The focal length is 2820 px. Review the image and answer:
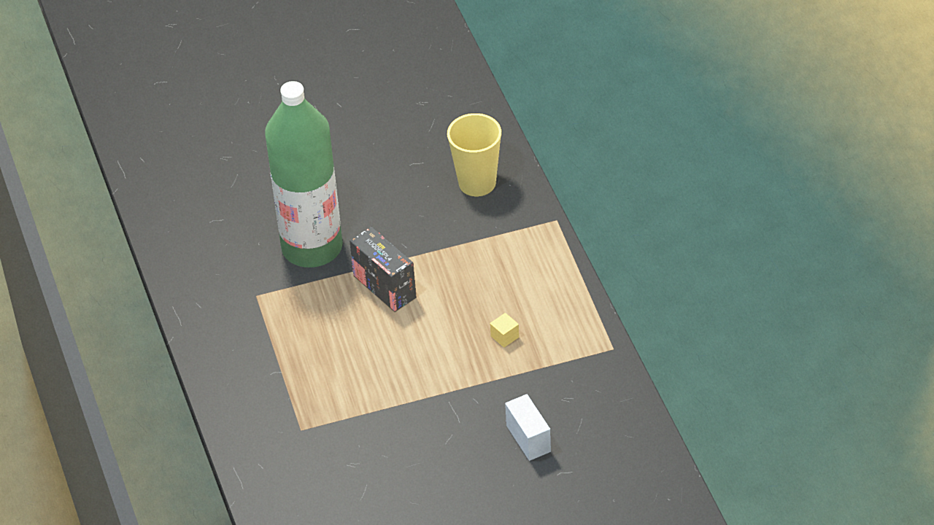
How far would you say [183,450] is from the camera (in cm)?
481.9

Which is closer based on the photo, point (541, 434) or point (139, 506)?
point (541, 434)

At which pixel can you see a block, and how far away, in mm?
(527, 427), 3723 mm

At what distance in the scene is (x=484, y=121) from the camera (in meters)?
4.040

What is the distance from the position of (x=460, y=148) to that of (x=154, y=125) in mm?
501

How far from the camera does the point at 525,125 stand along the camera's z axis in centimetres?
529.9

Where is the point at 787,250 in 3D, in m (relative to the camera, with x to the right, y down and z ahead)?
(0.575, -0.022, 5.062)

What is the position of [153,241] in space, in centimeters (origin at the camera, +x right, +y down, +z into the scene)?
(-44.9, -3.0, 404.2)

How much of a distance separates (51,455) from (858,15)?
1.791 metres

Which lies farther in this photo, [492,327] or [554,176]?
[554,176]

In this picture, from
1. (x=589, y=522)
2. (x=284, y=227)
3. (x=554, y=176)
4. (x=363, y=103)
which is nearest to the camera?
(x=589, y=522)

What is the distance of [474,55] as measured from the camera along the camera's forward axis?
426.8cm

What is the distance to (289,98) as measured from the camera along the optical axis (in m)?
3.786

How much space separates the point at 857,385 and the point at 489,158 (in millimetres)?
1111

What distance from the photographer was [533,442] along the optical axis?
3.725 m

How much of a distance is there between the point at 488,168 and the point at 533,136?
1.259 meters

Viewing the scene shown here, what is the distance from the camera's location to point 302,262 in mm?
3991

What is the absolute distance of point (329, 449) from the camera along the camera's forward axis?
3777 mm

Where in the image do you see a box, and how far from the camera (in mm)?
(383,269), 3885 mm
